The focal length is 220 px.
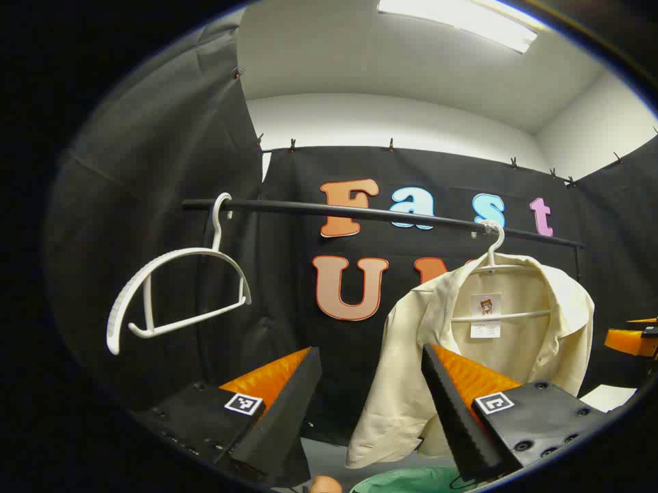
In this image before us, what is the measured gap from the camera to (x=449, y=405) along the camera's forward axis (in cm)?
6.3

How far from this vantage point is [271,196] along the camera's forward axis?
107.8 cm

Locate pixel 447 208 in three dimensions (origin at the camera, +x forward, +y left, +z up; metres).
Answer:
(0.914, -0.551, 0.210)

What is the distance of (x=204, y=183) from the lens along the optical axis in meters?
0.60

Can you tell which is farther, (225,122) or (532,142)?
(532,142)

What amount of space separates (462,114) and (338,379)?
269.4 cm

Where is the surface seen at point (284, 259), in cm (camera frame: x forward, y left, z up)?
(100.2, 20.7, -6.9)

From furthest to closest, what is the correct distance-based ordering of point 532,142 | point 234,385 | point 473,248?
point 532,142 > point 473,248 > point 234,385

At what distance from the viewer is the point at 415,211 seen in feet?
3.05

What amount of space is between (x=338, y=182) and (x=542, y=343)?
1.09 meters

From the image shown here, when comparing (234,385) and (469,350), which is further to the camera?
(469,350)

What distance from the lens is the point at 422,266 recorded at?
2.690 feet

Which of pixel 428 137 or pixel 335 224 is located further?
pixel 428 137

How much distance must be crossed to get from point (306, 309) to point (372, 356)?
372 mm

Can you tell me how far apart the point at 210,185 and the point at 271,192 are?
469 millimetres

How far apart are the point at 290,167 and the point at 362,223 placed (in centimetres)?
57.5

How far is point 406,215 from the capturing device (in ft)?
1.02

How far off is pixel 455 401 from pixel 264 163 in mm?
1380

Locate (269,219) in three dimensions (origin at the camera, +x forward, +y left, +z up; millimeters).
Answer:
(1025, 289, 146)

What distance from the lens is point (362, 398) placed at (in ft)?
2.60

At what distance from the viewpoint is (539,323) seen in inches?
8.75

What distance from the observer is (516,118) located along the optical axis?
4.703 ft

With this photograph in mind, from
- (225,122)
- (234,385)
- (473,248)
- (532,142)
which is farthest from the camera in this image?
(532,142)
